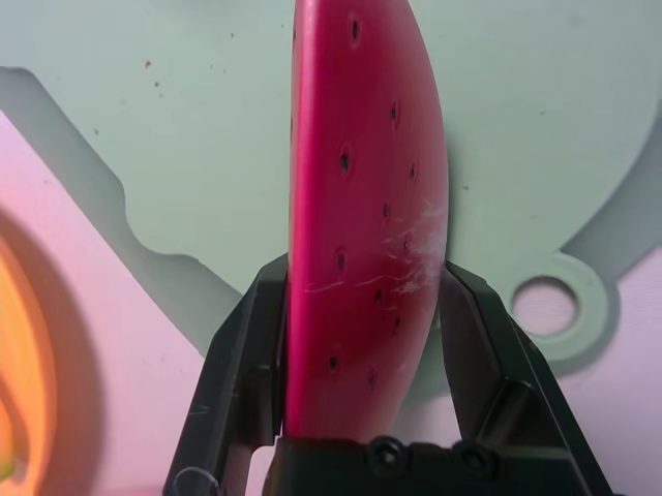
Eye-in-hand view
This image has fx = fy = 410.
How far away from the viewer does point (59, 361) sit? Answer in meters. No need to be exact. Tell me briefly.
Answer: The depth is 0.18 m.
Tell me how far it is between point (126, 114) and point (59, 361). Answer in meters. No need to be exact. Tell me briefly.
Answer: 0.11 m or so.
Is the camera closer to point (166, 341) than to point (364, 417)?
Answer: no
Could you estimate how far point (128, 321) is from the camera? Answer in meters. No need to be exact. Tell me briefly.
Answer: Roughly 0.17 m.
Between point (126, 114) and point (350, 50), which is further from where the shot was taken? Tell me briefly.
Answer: It's point (126, 114).
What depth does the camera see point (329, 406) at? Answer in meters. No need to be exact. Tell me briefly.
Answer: It's about 0.08 m away.
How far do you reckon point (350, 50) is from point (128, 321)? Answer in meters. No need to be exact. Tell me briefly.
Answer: About 0.15 m.
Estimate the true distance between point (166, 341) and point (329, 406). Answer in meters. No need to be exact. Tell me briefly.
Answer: They're about 0.11 m apart.
